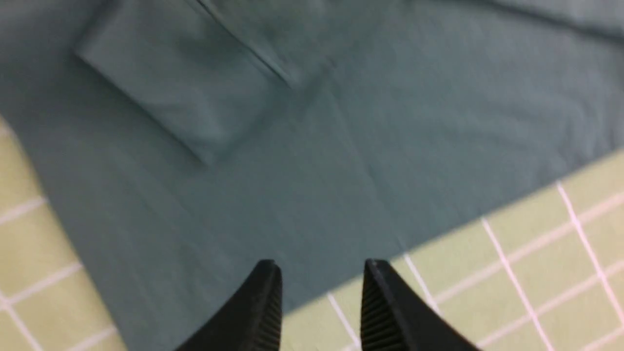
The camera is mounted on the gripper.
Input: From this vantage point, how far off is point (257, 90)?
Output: 22.5 cm
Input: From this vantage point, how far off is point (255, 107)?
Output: 22.6 cm
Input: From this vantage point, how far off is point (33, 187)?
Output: 21.8 cm
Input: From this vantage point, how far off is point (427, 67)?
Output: 23.4 cm
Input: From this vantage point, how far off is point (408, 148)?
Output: 23.6 cm
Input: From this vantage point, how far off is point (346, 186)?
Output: 23.4 cm
